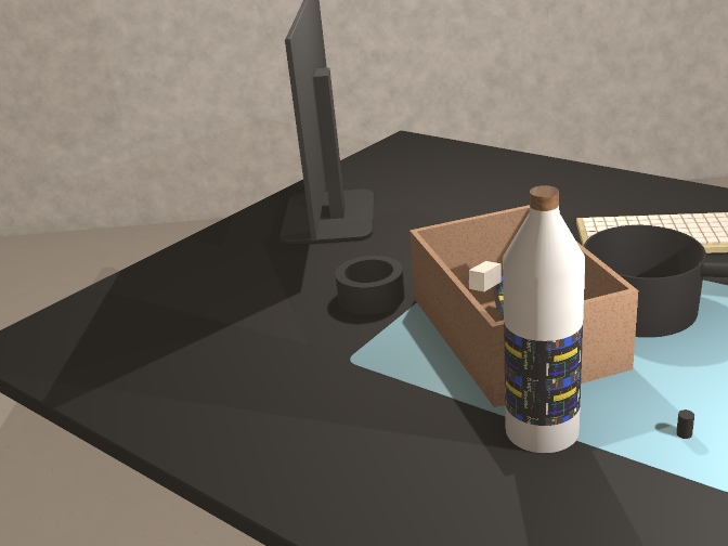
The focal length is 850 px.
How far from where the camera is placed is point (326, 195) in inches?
66.88

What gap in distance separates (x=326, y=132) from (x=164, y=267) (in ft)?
1.217

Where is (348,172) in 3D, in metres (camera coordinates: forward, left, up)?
(1.827, 0.033, 0.216)

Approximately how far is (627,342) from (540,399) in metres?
0.205

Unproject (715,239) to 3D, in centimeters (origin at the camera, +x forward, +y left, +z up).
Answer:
(136.5, -57.8, 5.4)

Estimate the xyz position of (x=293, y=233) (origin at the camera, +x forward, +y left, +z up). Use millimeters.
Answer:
(1554, 129, 72)

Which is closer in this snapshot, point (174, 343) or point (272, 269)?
point (174, 343)

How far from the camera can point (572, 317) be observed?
89.9cm

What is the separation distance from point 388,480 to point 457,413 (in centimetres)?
14.4

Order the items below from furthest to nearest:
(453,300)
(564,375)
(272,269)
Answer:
(272,269), (453,300), (564,375)

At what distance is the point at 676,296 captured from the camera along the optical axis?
3.722ft

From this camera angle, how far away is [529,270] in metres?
0.874

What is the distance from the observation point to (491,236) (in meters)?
1.299

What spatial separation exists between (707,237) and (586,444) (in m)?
0.561

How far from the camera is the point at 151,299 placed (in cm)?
140.1

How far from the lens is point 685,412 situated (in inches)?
38.23

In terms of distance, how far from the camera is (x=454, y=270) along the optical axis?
130.6 centimetres

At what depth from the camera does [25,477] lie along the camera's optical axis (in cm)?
226.0

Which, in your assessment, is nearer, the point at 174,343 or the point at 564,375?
the point at 564,375

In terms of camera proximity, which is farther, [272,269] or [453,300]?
[272,269]

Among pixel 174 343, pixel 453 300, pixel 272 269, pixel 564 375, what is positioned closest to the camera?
pixel 564 375

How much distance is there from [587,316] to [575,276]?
0.589 feet

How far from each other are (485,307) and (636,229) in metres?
0.257
